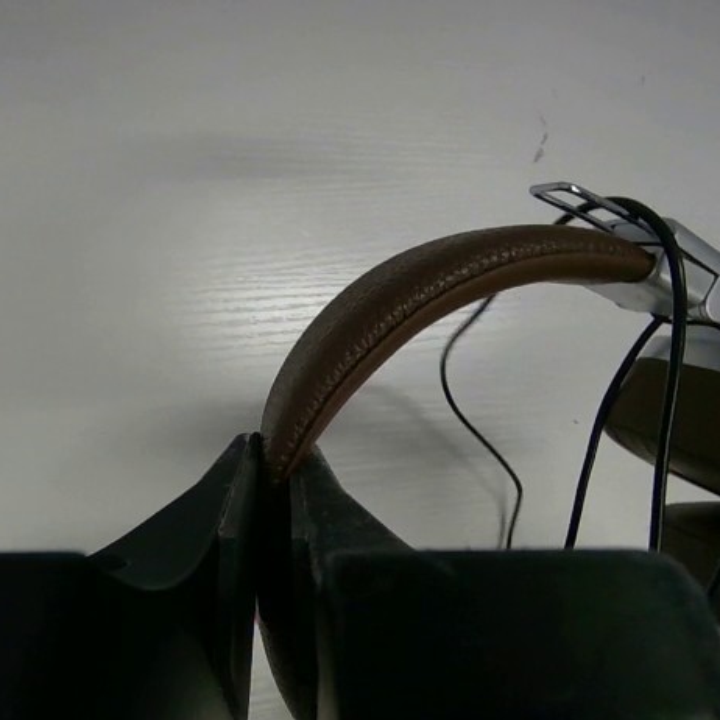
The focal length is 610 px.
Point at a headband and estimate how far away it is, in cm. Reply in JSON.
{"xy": [421, 287], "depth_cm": 12.3}
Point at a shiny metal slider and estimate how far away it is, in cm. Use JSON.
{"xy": [689, 270], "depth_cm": 13.4}
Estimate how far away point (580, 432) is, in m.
0.316
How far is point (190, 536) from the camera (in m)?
0.085
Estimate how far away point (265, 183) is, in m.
0.298
